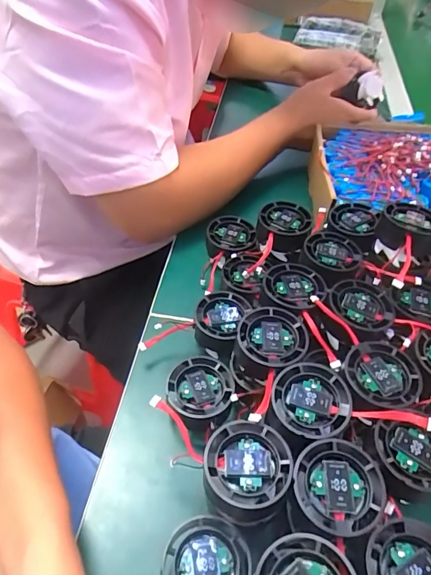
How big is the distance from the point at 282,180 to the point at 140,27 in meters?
0.274

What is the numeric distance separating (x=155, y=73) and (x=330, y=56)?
1.092 feet

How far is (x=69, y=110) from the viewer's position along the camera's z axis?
388 mm

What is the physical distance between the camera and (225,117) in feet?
2.394

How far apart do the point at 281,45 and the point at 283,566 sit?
655 millimetres

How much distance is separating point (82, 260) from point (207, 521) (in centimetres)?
42.4

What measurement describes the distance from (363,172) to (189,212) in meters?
0.198

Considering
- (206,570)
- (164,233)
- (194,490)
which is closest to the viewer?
(206,570)

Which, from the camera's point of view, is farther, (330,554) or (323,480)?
(323,480)

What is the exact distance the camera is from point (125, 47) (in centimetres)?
37.3

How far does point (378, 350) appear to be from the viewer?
12.42 inches

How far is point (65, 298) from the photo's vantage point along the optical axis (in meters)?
0.636

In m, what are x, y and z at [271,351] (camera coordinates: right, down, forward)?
(0.042, 0.047, 0.314)

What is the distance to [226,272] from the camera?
41.4 cm

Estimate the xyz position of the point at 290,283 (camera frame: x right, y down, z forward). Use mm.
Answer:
(62, -3, 356)

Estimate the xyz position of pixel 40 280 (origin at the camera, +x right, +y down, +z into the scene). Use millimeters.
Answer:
(-256, -10, 625)

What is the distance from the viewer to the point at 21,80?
1.307 ft

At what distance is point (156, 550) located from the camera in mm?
287

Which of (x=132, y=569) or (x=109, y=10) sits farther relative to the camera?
(x=109, y=10)

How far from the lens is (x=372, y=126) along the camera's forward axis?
54.1 cm

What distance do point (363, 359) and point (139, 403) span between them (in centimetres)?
18.8

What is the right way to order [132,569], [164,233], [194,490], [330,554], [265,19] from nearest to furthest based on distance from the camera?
[330,554]
[132,569]
[194,490]
[164,233]
[265,19]
